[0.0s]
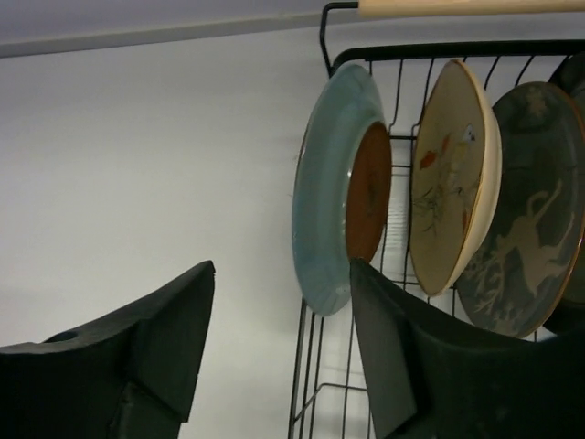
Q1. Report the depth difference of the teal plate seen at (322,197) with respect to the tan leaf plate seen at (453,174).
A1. -70 millimetres

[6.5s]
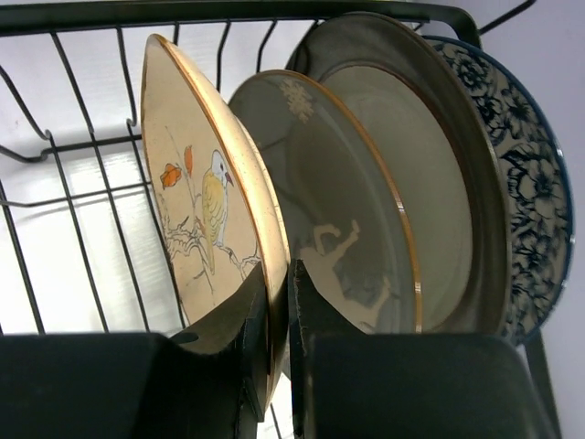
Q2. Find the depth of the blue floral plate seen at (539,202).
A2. 176 millimetres

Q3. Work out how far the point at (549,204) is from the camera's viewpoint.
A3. 169 millimetres

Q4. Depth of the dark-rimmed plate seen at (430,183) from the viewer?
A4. 176 millimetres

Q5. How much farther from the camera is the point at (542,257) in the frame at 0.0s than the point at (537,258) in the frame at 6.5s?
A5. 73 millimetres

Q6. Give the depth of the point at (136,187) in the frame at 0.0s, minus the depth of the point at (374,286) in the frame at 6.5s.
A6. 313 millimetres

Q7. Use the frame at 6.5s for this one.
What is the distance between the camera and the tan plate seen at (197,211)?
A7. 208 millimetres

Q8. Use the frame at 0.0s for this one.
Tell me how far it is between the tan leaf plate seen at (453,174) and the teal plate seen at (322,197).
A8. 142 millimetres

